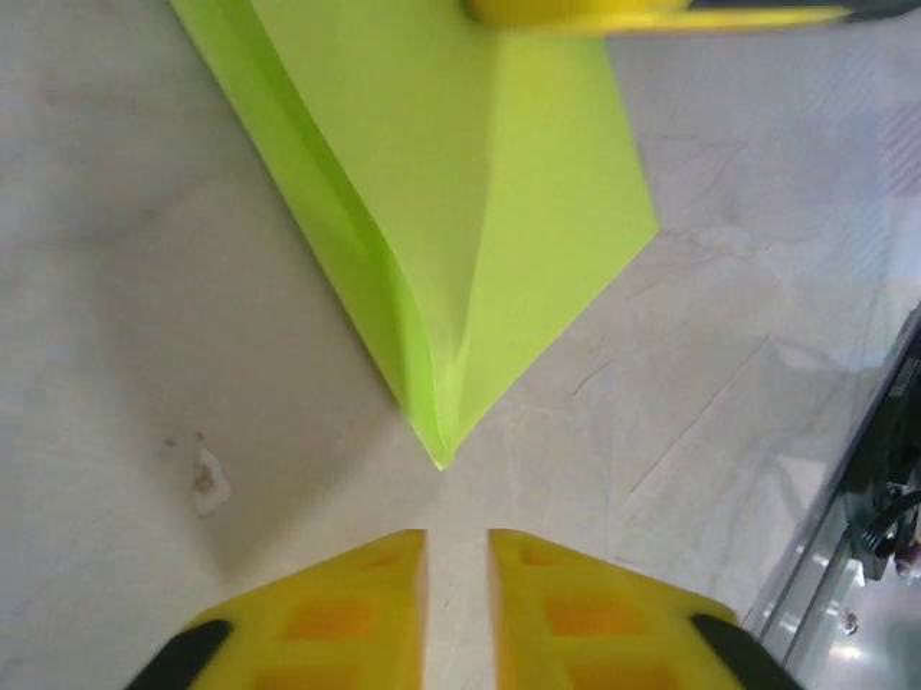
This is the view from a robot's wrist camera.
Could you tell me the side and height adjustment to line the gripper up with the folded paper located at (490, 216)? Right by 0.7 cm, up by 4.6 cm.
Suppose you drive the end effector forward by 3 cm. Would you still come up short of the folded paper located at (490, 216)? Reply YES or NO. YES.
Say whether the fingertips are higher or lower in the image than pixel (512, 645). Higher.
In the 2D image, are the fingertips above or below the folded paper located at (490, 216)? Below.
